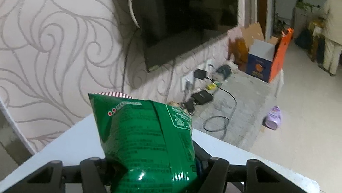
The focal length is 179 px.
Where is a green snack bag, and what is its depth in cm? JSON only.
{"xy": [148, 138], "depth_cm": 9.2}
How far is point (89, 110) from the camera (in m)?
0.569
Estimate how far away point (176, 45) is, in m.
0.646
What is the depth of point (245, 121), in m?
0.841
